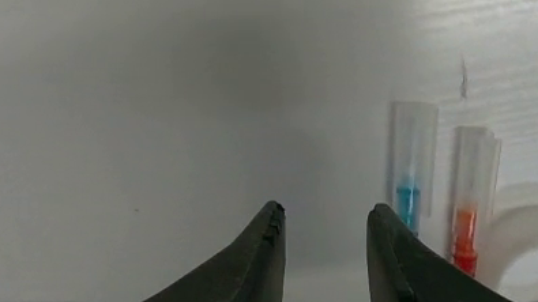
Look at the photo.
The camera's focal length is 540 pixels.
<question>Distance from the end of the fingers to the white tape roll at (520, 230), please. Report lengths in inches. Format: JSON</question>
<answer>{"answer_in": 3.3}</answer>
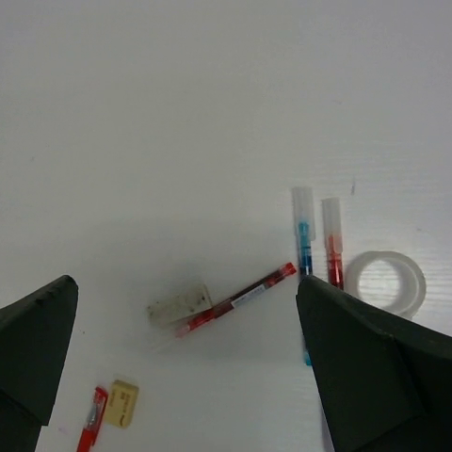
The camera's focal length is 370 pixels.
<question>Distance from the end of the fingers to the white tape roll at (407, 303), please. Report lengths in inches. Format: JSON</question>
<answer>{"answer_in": 7.9}</answer>
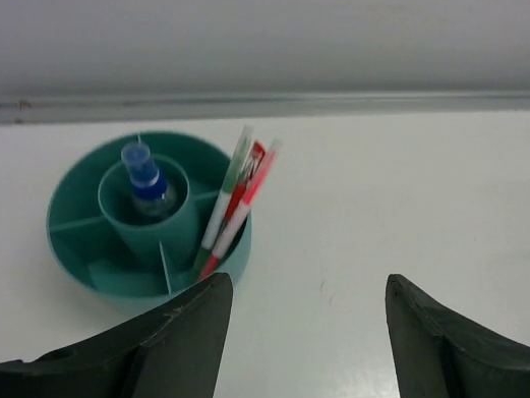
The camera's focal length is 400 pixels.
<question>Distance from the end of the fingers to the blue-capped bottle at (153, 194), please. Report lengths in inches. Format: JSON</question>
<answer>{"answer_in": 6.8}</answer>
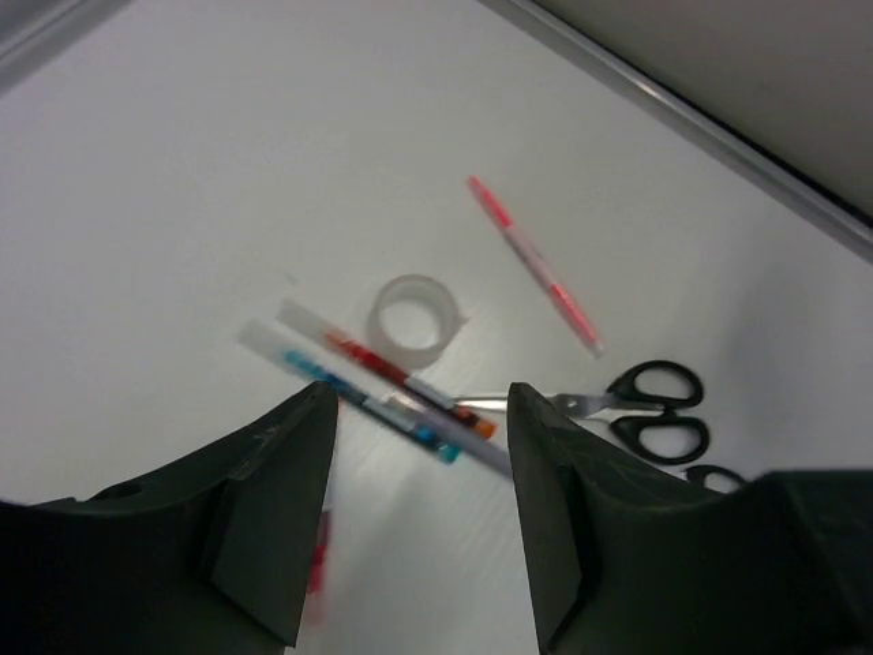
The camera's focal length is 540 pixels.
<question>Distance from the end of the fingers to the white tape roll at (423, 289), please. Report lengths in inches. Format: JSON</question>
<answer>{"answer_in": 6.9}</answer>
